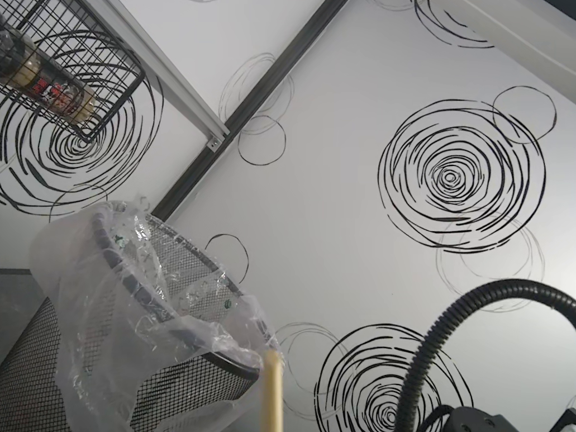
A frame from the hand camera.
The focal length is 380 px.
quick q: point column 476, row 235 under 40 cm from the cam?
(1) No
(2) Yes
=> (1)
I want to know how far point column 386, row 58 is from the camera.
(1) 88.8 cm
(2) 48.7 cm
=> (1)
How far is point column 335, row 132 from where the picture was taken?
(1) 148.7 cm
(2) 88.0 cm
(3) 52.1 cm
=> (2)
How far is point column 476, row 235 to point column 103, row 314?
(1) 46.8 cm
(2) 75.0 cm
(3) 18.2 cm
(4) 29.2 cm
=> (2)
What depth would a depth sensor at the camera report for point column 354, row 322?
(1) 162.1 cm
(2) 81.0 cm
=> (2)
What's the depth of point column 382, row 266 in this frame?
(1) 167.2 cm
(2) 81.9 cm
=> (2)
Work out how far point column 399, row 326 is from the camera's viewpoint.
(1) 47.6 cm
(2) 79.5 cm
=> (2)
Measure how far point column 386, row 58 and point column 335, row 132 are from each other.
(1) 19.5 cm
(2) 28.3 cm
=> (1)
